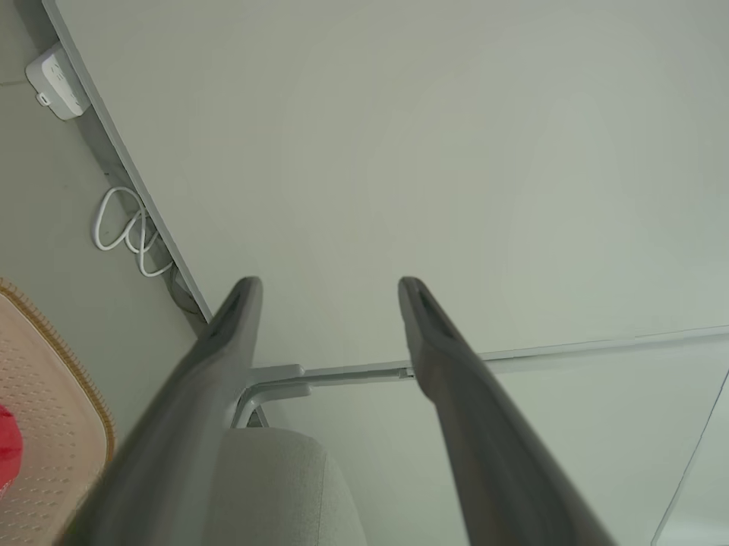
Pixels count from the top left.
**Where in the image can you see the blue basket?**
Not in the image

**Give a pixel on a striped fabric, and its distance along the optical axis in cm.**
Can't see any striped fabric

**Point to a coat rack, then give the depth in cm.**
Not in view

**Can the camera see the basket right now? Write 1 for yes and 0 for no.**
1

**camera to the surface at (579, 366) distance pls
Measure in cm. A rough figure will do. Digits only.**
89

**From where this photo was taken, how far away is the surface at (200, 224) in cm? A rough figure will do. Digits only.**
69

